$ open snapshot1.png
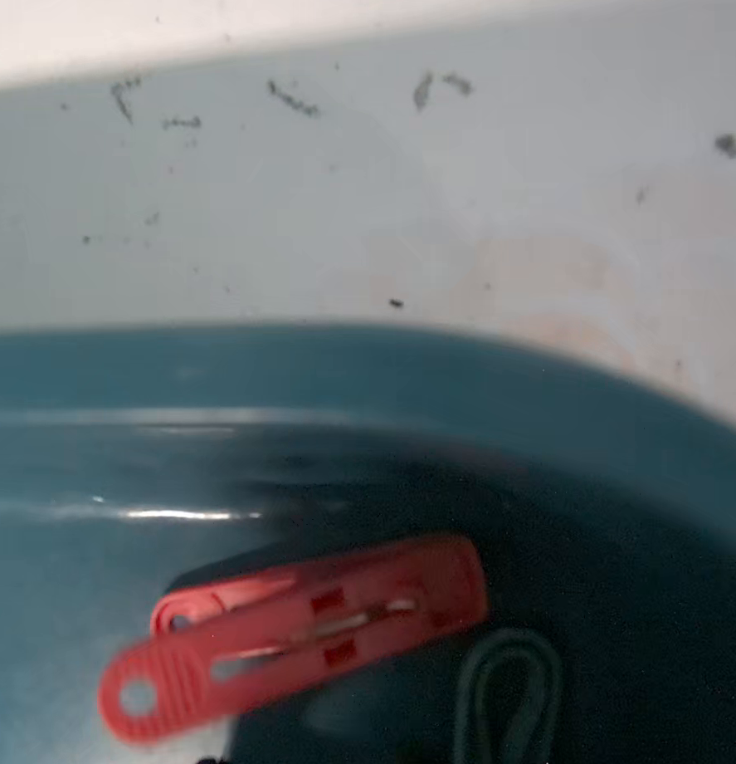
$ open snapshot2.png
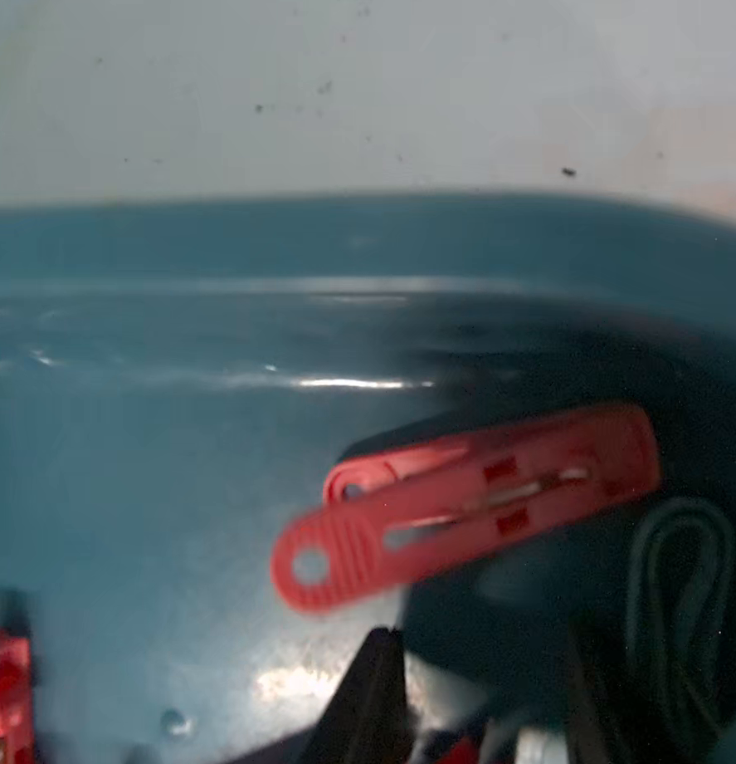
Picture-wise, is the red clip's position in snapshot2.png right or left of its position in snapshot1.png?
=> right
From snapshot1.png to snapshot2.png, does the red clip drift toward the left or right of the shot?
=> right
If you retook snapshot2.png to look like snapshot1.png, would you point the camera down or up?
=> up
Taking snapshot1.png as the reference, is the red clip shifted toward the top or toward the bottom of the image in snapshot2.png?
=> toward the top
